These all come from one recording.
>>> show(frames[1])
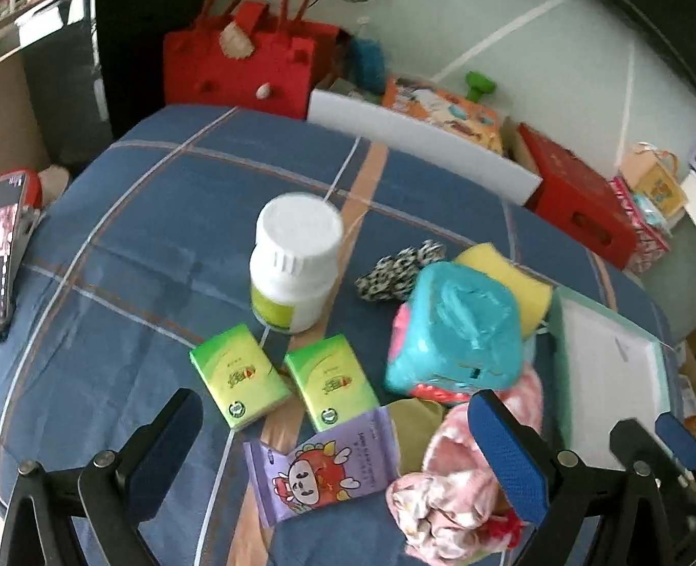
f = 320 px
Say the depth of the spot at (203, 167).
Close to 0.317 metres.
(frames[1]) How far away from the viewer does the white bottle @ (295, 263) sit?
I'd say 0.167 metres.
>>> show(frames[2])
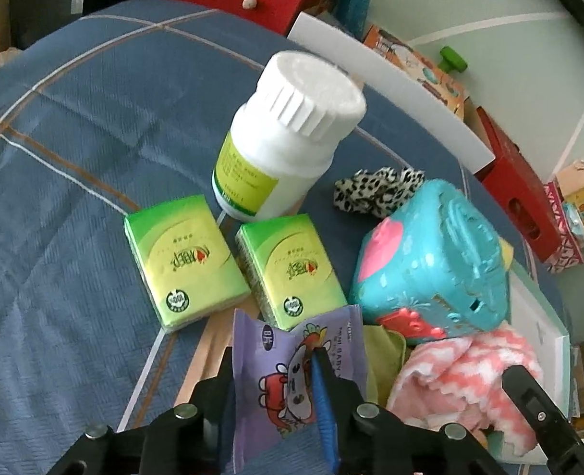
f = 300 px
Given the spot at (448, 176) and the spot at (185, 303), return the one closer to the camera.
Closer: the spot at (185, 303)
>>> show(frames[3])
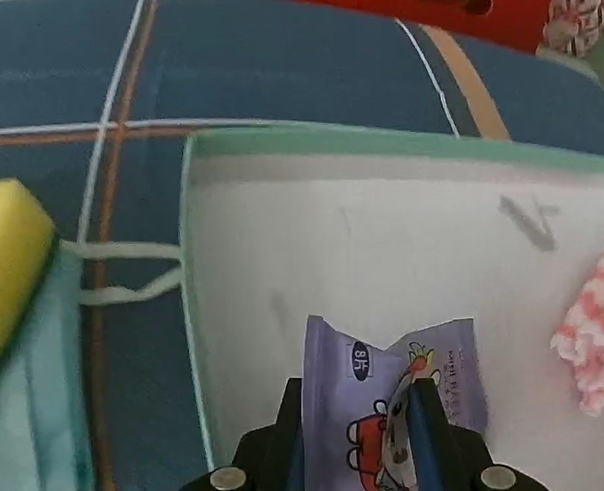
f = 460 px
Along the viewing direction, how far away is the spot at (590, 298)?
It's roughly 0.188 metres from the lens.
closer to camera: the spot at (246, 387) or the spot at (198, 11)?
Should be the spot at (246, 387).
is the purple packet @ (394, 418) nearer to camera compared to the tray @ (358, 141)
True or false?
true
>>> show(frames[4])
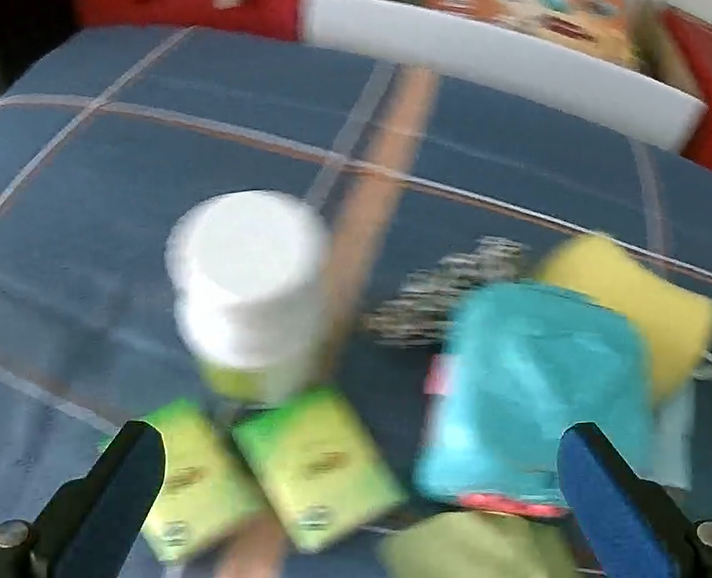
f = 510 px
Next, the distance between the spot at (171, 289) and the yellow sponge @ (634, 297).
Close to 0.249 metres.
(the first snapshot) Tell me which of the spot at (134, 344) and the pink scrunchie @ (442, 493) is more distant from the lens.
It would be the spot at (134, 344).
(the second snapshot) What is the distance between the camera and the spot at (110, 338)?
The depth is 0.121 metres.
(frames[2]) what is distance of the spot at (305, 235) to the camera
It's about 0.175 metres away.
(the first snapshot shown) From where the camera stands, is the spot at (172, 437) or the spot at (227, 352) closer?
The nearer one is the spot at (172, 437).
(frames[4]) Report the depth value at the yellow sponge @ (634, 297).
It's 0.237 metres away.
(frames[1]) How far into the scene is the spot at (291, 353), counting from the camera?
It's roughly 0.211 metres from the lens.
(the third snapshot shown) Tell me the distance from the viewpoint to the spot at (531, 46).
It's about 0.479 metres away.
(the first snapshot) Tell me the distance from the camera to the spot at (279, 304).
I'd estimate 0.195 metres.
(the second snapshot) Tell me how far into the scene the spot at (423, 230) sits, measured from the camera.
Around 0.139 metres.
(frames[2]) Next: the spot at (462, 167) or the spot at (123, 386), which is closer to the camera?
The spot at (123, 386), I think.
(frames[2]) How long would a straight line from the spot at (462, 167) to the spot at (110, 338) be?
Just about 0.489 metres.
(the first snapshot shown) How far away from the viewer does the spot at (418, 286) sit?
Estimated at 0.197 metres.
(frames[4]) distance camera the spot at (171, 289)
Maybe 0.273 metres.
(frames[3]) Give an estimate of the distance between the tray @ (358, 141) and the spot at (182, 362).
Estimated: 0.118 metres.
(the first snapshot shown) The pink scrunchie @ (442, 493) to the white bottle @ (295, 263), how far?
About 0.156 metres.
